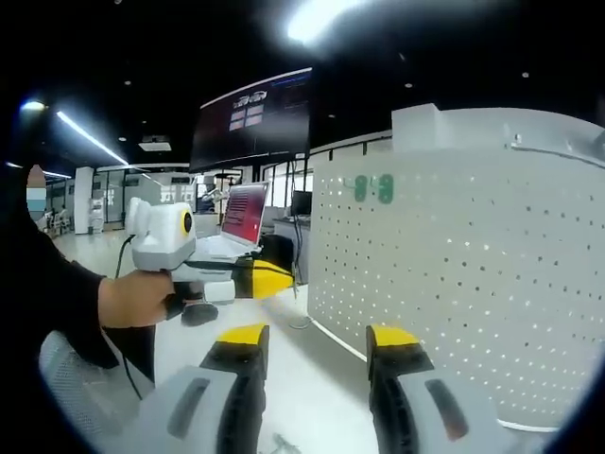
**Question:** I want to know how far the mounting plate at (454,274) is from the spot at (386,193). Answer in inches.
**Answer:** around 6.0 inches

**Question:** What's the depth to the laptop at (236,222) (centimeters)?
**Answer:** around 79.4 centimeters

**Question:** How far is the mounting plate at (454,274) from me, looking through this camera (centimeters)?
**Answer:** around 20.0 centimeters

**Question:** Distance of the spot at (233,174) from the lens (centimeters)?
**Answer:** around 484.2 centimeters

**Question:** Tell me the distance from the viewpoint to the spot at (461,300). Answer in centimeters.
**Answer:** around 18.9 centimeters

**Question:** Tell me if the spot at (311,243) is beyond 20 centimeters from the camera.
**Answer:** yes

